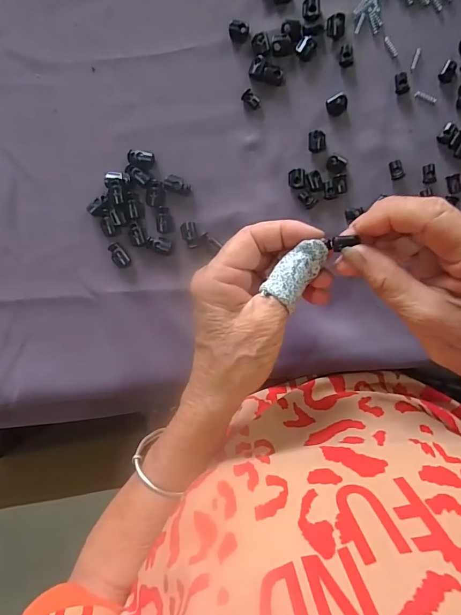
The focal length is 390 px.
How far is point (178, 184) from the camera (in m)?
0.313
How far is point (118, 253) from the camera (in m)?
0.322
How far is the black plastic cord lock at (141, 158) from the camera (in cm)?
31.4
